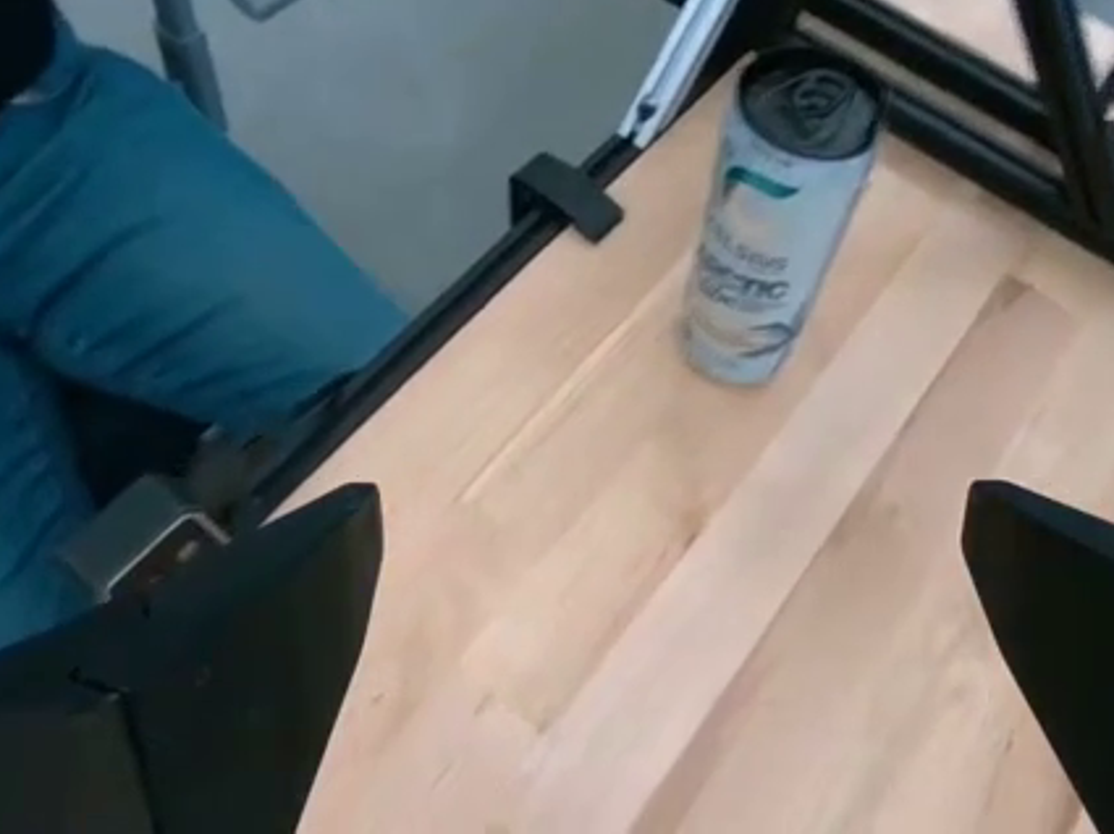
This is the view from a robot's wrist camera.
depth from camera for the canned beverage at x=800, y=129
About 11.1 inches.
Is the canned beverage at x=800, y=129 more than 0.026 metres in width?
Yes.
